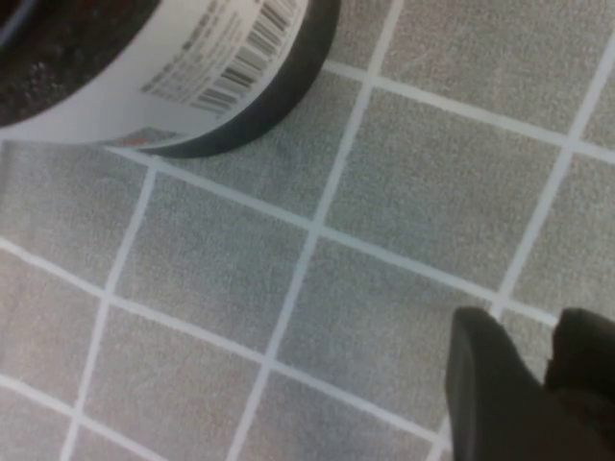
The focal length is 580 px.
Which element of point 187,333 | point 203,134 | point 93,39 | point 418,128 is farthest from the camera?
point 187,333

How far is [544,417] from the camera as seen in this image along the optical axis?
0.235 ft

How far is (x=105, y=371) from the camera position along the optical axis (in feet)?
0.582

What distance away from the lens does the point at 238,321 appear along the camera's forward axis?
16.4 cm

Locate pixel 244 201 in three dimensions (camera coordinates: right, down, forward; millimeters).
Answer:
(-15, -10, 160)

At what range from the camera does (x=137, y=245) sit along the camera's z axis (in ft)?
0.557

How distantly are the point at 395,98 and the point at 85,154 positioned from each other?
9.1 centimetres

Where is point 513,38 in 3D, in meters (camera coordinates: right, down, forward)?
(0.050, -0.047, 0.138)

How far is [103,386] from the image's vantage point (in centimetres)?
17.8

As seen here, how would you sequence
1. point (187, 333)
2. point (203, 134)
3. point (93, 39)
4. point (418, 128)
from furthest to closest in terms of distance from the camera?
point (187, 333)
point (418, 128)
point (203, 134)
point (93, 39)

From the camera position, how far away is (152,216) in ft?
0.550

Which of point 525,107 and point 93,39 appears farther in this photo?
point 525,107

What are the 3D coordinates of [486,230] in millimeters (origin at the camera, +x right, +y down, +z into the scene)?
(46, -1, 145)

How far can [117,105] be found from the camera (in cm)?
9.0

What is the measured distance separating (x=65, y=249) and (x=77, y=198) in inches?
0.64

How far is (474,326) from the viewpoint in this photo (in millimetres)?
112

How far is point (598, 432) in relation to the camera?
6.8cm

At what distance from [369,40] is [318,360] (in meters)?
0.085

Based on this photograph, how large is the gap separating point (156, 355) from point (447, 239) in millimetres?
90

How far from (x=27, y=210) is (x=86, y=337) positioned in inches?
1.68

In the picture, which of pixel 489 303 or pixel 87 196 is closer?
pixel 489 303

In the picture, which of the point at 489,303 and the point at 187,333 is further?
the point at 187,333

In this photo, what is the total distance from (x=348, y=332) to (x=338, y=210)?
33mm
